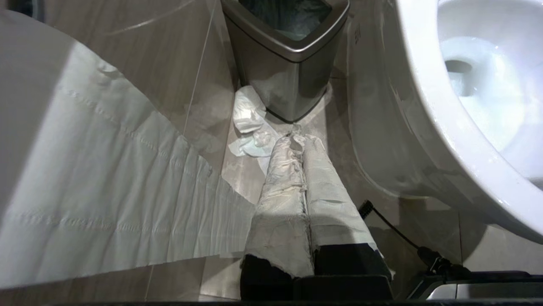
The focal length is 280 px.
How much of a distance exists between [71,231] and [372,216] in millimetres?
684

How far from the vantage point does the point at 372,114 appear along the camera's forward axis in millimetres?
633

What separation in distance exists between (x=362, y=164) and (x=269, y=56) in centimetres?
37.9

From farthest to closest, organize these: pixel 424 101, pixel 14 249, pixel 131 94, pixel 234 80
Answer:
pixel 234 80
pixel 424 101
pixel 131 94
pixel 14 249

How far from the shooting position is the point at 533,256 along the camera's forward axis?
66.5cm

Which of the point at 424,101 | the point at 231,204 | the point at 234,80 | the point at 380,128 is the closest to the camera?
the point at 424,101

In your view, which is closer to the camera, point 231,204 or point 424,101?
point 424,101

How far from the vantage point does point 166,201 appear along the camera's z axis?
0.716 ft

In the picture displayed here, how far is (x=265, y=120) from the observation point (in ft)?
2.58

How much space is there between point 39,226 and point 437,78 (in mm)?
389

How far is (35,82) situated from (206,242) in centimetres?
25.1

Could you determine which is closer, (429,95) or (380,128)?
(429,95)

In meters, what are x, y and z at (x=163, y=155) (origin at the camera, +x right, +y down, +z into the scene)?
(-0.081, -0.002, 0.205)

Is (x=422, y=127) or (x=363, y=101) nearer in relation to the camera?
(x=422, y=127)

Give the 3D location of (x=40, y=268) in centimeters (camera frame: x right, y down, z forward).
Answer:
(-9.5, 4.5, 11.1)

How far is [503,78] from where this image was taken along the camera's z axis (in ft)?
1.64

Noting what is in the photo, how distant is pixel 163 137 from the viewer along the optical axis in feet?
0.67

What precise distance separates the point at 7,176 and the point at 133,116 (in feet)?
0.24

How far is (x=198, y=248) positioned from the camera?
30.0 cm

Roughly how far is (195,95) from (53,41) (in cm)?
40.9

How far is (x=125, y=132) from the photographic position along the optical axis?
6.27 inches

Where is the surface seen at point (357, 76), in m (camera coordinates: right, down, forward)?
(0.232, -0.219, 0.737)

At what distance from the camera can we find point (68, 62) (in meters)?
0.12
